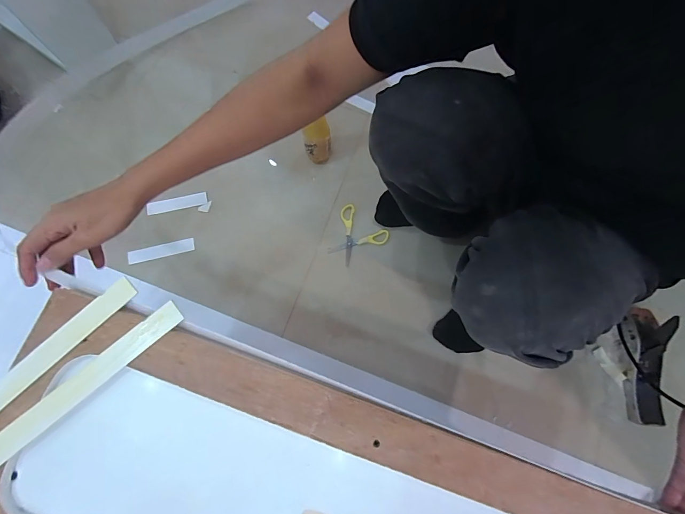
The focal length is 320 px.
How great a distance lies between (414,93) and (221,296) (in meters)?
0.50

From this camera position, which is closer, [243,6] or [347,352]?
[347,352]

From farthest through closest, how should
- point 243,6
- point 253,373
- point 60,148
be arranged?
point 243,6
point 60,148
point 253,373

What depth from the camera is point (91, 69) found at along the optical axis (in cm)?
68.8

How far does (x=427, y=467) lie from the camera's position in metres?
0.31

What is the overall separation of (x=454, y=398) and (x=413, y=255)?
0.895 ft

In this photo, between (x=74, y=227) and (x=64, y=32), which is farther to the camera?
(x=64, y=32)

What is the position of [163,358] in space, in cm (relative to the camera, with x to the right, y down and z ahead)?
(-18.0, 10.2, 32.2)

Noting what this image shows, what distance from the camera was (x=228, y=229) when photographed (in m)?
0.66

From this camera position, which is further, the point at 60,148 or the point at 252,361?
the point at 60,148

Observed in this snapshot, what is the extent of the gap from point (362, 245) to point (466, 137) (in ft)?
1.31

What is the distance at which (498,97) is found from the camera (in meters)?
0.26

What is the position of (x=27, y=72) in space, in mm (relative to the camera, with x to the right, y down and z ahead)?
(-720, -422, 733)

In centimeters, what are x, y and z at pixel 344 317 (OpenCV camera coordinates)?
(0.5, 11.6, 62.0)

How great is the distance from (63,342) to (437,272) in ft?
1.85

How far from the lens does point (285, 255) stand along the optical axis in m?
0.65

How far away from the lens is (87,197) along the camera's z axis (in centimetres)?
34.3

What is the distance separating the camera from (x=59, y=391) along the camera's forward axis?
31.2cm

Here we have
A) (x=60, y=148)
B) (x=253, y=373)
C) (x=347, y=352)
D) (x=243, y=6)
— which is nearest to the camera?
(x=253, y=373)

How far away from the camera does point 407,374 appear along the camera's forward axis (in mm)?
590

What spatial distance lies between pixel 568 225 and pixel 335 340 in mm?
439

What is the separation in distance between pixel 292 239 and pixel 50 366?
1.362 feet

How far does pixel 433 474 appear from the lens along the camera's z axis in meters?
0.30
